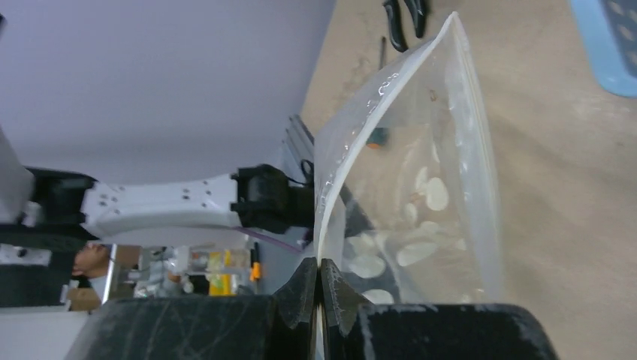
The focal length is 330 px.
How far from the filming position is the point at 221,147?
724 mm

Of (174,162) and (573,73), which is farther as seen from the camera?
(174,162)

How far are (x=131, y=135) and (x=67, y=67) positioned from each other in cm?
15.1

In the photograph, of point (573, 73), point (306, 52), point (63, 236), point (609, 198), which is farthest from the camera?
point (306, 52)

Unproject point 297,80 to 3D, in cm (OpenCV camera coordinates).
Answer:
(-5.6, -22.0, 69.2)

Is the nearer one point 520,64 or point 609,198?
point 609,198

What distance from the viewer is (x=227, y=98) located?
668mm

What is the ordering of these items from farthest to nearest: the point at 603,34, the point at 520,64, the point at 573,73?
1. the point at 520,64
2. the point at 573,73
3. the point at 603,34

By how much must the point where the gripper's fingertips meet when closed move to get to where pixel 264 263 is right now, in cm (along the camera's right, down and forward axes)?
(-14.5, 15.9, 65.0)

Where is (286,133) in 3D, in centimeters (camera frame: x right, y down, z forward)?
(-8.7, -11.6, 75.6)

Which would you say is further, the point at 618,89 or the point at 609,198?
the point at 609,198

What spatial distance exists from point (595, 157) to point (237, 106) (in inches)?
24.12

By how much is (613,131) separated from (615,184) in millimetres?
34

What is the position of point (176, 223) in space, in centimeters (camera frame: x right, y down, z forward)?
(-20.3, 5.5, 44.6)

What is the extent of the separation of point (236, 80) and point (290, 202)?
12.84 inches

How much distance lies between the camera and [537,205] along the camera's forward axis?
0.787 ft

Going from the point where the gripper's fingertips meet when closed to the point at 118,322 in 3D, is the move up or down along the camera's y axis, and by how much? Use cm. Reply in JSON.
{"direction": "up", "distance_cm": 2.2}

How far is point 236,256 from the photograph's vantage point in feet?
2.86

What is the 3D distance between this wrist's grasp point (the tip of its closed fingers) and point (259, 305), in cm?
11.5

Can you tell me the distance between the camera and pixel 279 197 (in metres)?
0.45

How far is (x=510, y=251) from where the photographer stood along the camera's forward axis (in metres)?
0.25

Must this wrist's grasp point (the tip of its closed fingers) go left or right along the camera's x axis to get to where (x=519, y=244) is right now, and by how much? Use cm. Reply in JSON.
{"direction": "right", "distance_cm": 15.2}

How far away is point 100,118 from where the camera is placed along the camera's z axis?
0.62 meters

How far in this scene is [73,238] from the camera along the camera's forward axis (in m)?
0.40

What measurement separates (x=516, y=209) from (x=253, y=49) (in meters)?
0.55

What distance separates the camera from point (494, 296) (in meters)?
0.24

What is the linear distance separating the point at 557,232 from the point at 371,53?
35.0cm
